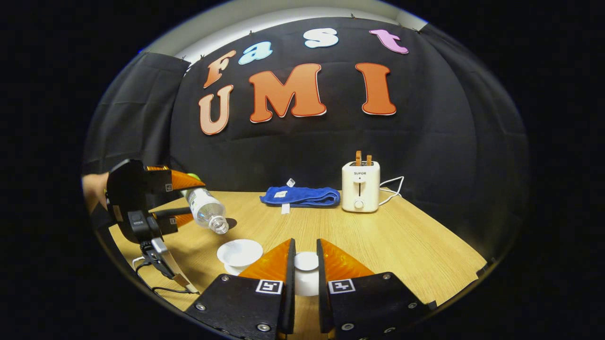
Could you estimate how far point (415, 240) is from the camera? about 23.9 cm
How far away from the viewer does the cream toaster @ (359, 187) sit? about 42.7 cm
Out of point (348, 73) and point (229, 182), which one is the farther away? point (229, 182)
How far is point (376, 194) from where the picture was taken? about 41.7 cm
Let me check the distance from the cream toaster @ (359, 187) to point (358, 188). about 0.6 cm
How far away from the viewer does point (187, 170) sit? about 80.3 cm
